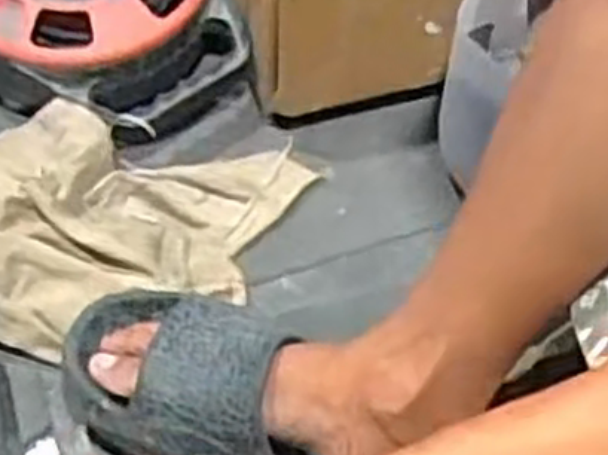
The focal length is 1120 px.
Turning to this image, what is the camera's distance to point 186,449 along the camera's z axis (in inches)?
26.05

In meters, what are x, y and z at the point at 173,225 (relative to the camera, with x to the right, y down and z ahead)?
(-0.094, -0.002, 0.802)

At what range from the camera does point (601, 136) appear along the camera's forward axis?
1.651ft

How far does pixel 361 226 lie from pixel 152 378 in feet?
0.76

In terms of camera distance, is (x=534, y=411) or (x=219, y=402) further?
(x=219, y=402)

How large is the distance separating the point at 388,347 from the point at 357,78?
0.29m

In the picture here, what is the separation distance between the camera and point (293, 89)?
844 millimetres

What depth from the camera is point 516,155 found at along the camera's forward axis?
52.1 centimetres

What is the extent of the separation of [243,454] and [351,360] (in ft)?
0.28

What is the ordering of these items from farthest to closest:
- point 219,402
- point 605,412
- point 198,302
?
point 198,302 > point 219,402 > point 605,412

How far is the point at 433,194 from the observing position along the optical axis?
33.68 inches

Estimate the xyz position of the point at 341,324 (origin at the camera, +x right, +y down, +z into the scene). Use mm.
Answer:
(25, 68, 787)

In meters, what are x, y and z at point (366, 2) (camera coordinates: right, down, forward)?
(0.043, -0.157, 0.799)

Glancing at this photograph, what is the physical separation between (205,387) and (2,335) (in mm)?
175

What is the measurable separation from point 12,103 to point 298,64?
0.22m

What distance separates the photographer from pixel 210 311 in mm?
710

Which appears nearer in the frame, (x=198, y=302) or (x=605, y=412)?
(x=605, y=412)

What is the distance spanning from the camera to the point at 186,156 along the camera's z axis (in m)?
0.84

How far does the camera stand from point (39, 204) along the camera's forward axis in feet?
2.49

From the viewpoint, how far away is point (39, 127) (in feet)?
2.63

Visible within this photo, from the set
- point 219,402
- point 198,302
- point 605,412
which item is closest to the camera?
point 605,412

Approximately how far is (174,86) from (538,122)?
1.290 feet
